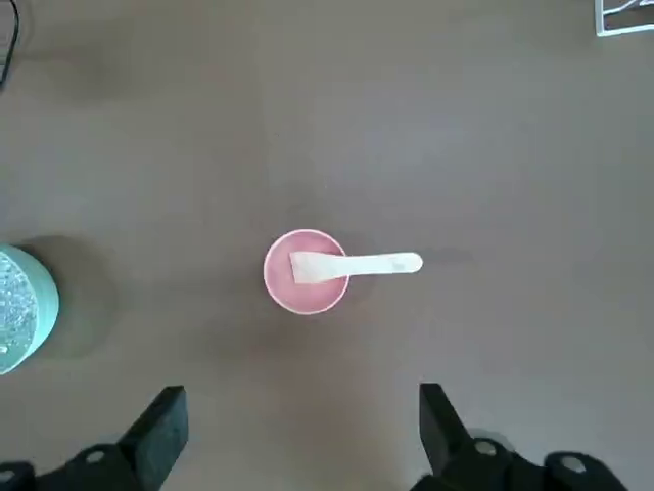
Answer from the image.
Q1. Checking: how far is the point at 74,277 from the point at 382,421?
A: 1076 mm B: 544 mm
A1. B

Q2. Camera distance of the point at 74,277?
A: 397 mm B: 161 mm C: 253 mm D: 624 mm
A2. D

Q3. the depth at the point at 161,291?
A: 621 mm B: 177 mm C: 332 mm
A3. A

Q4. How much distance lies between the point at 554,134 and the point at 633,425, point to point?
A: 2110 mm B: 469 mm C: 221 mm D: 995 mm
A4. B

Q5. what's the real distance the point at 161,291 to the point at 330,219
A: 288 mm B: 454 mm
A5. A

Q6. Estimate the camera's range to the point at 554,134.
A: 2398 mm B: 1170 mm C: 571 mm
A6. C

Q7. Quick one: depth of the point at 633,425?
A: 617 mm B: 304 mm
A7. A

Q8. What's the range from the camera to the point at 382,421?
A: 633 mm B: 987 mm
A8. A

